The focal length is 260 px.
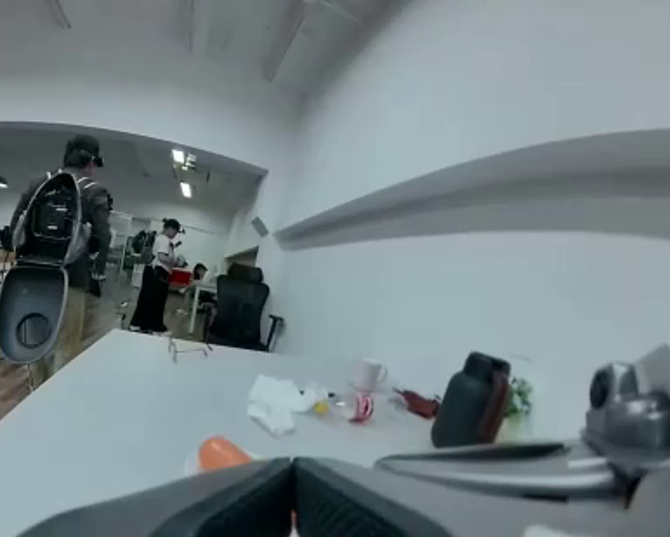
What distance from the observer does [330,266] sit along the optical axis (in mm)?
1680

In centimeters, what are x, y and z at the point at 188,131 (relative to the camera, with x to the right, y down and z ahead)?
(-127.4, -133.2, 214.3)

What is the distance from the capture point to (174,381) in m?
0.44

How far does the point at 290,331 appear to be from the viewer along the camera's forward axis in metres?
1.93

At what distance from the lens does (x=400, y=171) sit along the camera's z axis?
41.76 inches

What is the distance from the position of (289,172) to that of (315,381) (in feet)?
7.25

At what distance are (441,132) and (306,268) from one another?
1312 mm

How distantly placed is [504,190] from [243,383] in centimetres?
96.5

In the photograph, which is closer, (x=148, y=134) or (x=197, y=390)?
(x=197, y=390)

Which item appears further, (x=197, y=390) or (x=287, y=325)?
(x=287, y=325)

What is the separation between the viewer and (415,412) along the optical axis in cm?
63.8

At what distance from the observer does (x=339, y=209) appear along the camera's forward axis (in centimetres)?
149.5

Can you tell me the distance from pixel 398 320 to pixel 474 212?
1.619 feet

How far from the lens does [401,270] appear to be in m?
1.15

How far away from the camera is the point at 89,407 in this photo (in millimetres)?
256

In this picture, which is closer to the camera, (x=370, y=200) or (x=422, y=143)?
(x=422, y=143)

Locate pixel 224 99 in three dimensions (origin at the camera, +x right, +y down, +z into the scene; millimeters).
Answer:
(-983, -1693, 2304)

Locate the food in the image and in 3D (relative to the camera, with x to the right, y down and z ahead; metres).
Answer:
[223, 452], at (-0.122, 0.207, 0.231)
